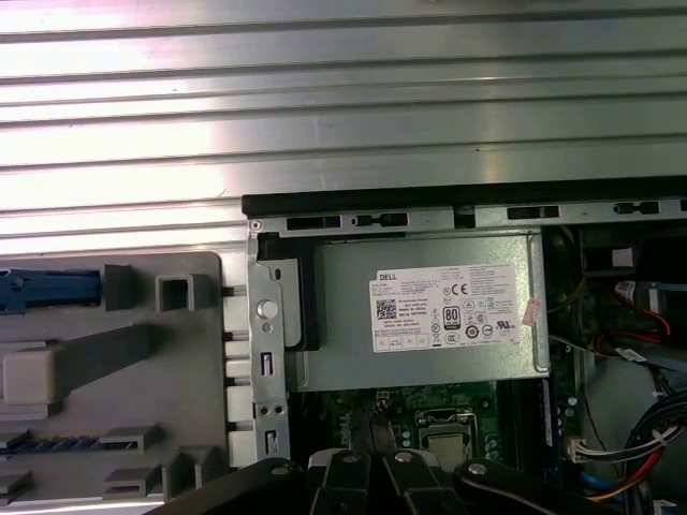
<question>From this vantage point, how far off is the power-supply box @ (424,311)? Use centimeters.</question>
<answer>I'd say 22.1 centimeters.</answer>
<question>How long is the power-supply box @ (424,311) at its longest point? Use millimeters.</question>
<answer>Around 117 millimeters long.</answer>
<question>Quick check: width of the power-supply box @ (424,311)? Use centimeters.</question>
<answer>That'd be about 7.7 centimeters.</answer>
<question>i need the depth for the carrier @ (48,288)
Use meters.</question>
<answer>It's about 0.273 meters away.</answer>
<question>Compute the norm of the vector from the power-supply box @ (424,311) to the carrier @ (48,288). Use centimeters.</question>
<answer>I'd say 23.9 centimeters.</answer>
